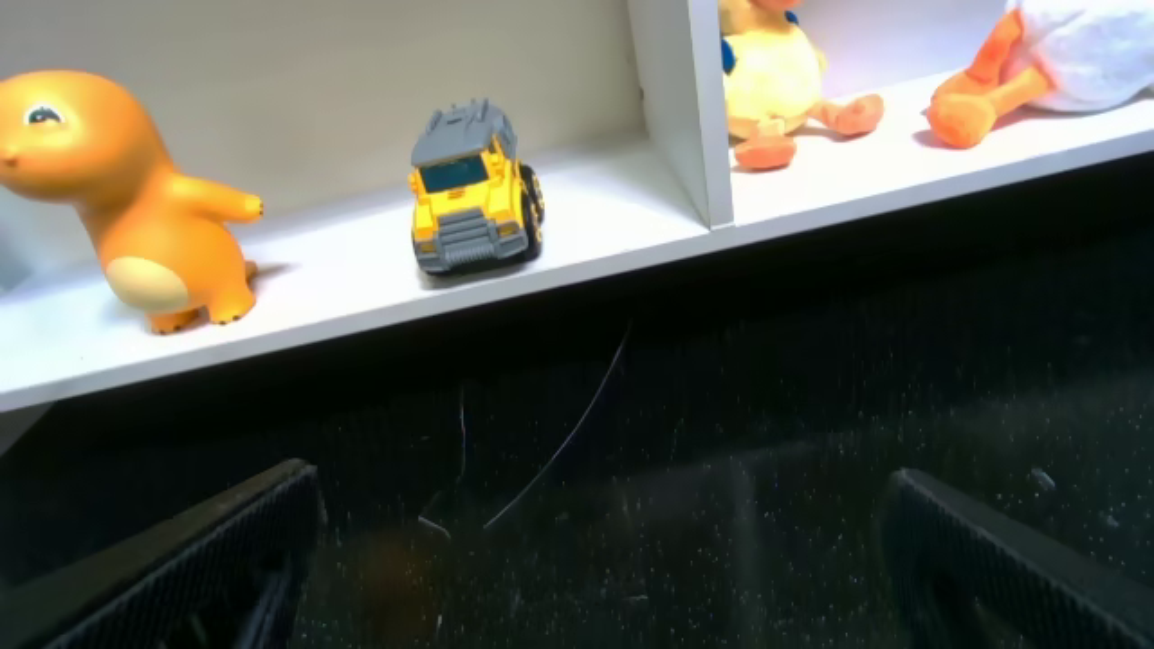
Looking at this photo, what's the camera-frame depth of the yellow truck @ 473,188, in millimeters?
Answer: About 289 mm
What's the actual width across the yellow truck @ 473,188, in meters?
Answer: About 0.068 m
